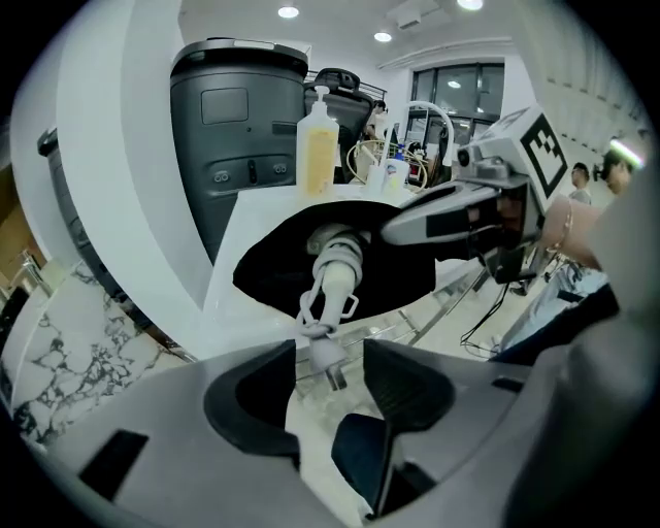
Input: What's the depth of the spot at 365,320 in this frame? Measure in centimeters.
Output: Estimated at 14.8 cm.
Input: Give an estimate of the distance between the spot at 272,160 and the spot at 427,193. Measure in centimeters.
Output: Roughly 60.9 cm in a straight line.
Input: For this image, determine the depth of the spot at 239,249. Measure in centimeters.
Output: Looks like 22.1 cm.
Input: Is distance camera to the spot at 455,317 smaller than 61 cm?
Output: no
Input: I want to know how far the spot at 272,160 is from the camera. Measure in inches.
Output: It's roughly 20.9 in from the lens.
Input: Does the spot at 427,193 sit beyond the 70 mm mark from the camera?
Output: yes
